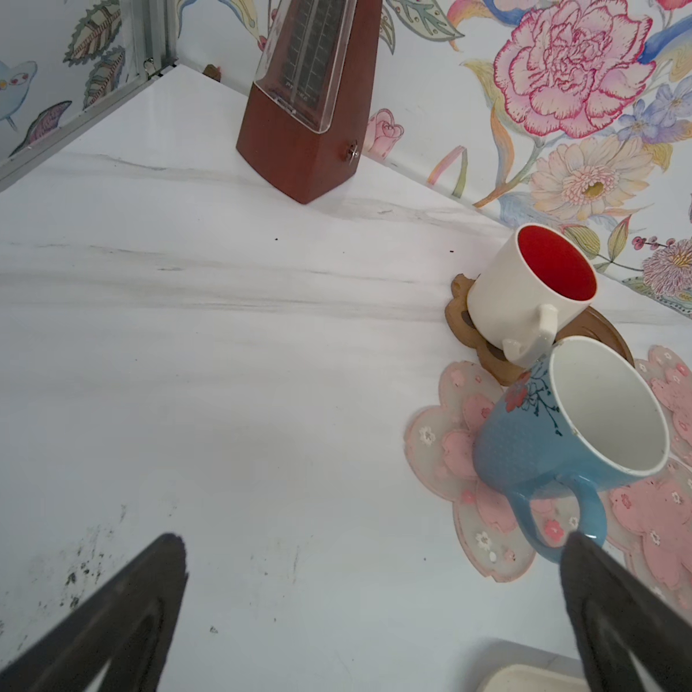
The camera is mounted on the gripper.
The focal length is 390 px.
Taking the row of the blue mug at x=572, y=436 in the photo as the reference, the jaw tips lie below it.
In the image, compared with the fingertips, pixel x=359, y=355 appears higher.
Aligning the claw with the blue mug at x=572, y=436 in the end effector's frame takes 10.5cm to the right and 4.6cm down.
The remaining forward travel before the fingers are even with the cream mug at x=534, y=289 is 22.3cm.
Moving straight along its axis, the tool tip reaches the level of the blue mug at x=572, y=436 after 9.6cm.
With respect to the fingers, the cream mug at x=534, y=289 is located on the right.
